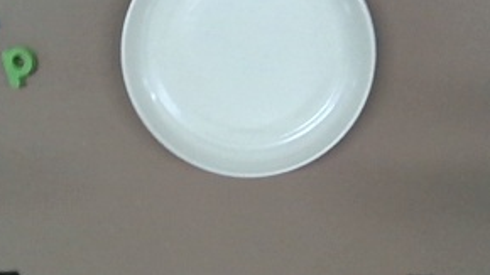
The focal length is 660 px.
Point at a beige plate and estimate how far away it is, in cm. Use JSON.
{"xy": [249, 53], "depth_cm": 53.2}
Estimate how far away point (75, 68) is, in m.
0.546
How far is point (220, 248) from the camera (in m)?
0.569
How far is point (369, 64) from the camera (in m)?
0.510
